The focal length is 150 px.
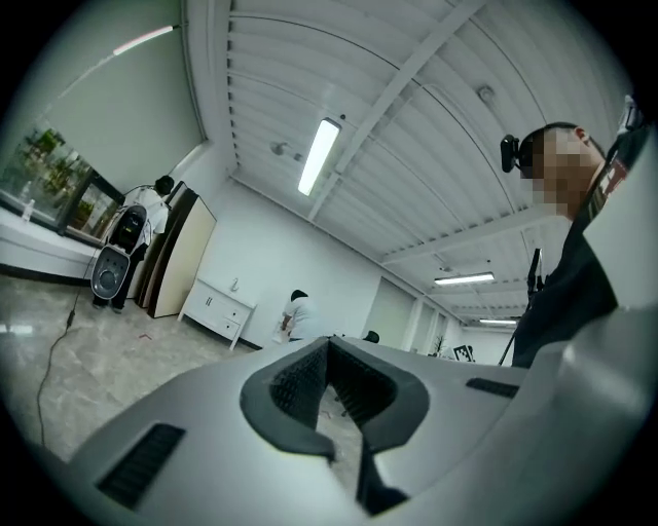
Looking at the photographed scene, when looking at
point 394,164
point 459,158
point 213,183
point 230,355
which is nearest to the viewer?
point 459,158

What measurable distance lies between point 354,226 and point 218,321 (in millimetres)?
2984

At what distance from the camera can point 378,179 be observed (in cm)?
188.6

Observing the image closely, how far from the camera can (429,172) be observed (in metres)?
1.465

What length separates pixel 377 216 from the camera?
256.0 centimetres

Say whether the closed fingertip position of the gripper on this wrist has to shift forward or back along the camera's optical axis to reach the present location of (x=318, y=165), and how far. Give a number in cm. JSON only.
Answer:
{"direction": "forward", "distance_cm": 152.0}

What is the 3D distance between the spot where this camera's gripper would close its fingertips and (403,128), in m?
1.886

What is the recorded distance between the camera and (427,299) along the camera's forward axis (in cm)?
431.2

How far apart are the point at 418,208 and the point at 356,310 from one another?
2.444 meters

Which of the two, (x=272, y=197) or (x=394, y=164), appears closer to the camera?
(x=394, y=164)

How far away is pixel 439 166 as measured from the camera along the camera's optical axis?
1.345 m

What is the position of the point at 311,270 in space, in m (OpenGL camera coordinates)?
(-0.390, -0.183, -3.204)

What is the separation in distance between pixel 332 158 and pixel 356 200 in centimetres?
79.7

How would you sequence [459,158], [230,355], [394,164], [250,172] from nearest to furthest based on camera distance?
1. [459,158]
2. [394,164]
3. [230,355]
4. [250,172]

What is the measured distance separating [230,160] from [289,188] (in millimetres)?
1353

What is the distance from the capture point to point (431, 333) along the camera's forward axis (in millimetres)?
4111

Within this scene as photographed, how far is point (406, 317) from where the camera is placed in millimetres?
4025

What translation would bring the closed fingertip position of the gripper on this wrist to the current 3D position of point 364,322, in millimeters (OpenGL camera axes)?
(790, -1338, -3302)

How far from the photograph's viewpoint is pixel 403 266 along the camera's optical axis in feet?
12.189

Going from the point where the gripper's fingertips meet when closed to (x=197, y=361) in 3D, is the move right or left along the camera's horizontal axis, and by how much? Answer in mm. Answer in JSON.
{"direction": "left", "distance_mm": 1525}

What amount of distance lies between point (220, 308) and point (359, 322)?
276.6cm

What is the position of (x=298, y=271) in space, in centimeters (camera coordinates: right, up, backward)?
(-63.0, -20.0, -310.6)

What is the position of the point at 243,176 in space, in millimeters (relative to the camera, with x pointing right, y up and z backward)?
(-1850, 1836, -2833)

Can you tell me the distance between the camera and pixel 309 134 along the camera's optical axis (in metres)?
1.640

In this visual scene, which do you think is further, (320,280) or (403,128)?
(320,280)

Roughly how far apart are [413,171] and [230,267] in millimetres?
3270

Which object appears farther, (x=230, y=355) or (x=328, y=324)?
(x=328, y=324)
